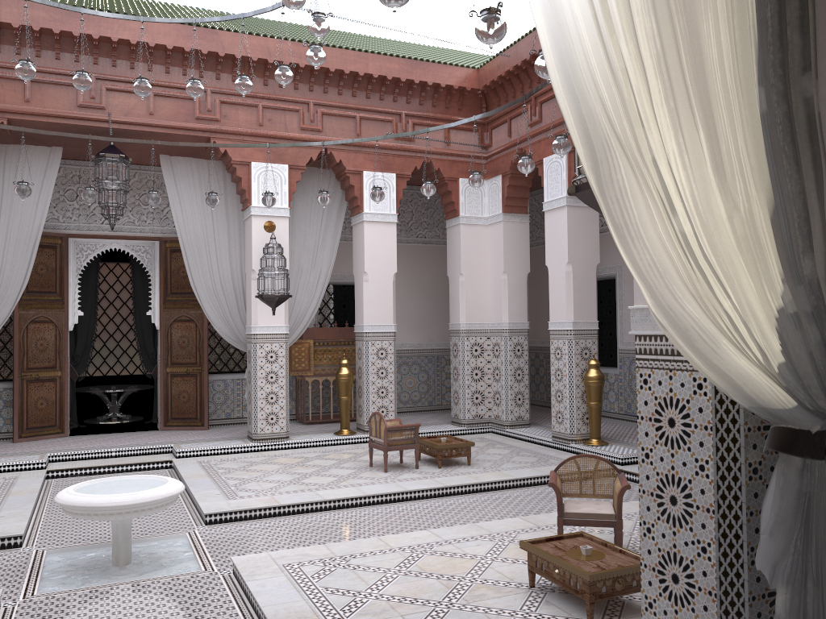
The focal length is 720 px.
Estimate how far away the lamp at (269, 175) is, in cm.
398.9
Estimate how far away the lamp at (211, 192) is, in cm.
396.5
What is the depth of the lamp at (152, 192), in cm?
388.9
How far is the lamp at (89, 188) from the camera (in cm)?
377.1
